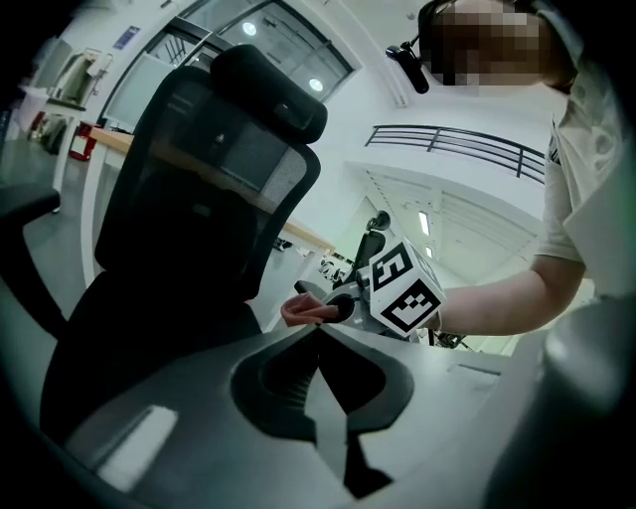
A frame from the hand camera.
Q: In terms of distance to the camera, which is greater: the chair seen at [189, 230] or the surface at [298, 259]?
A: the surface at [298, 259]
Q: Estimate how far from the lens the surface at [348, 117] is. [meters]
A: 2.612 meters
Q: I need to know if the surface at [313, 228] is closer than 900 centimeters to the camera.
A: yes
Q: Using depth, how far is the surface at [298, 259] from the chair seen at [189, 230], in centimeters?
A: 284.2 centimeters
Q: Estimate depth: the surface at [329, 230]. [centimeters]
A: 393.4 centimeters
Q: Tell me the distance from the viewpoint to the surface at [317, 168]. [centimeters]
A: 46.4 centimeters
